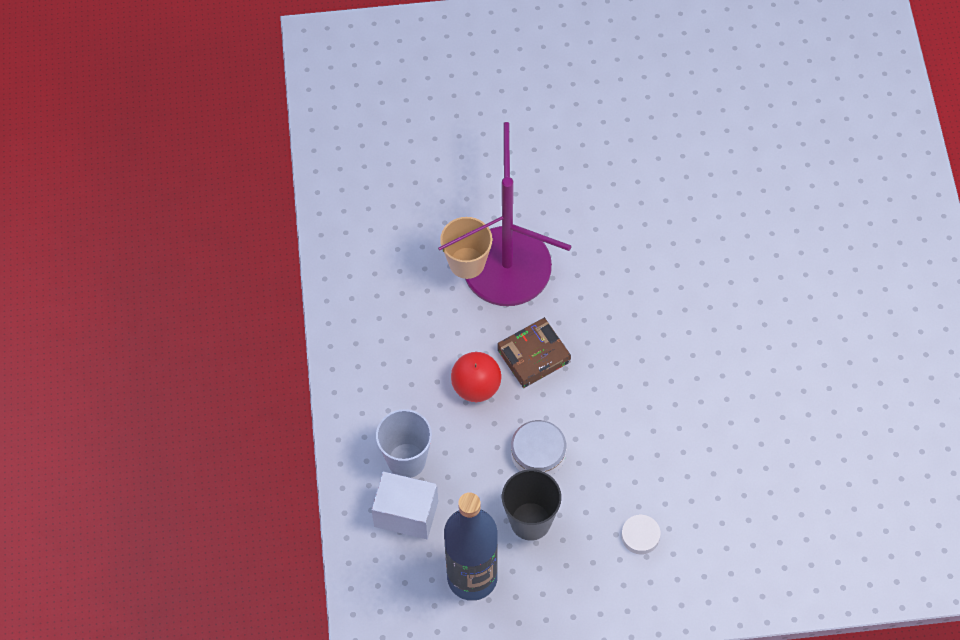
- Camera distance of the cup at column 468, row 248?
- Around 3.15 metres
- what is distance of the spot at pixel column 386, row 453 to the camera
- Around 2.98 metres
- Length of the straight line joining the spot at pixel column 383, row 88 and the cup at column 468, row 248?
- Around 0.40 metres
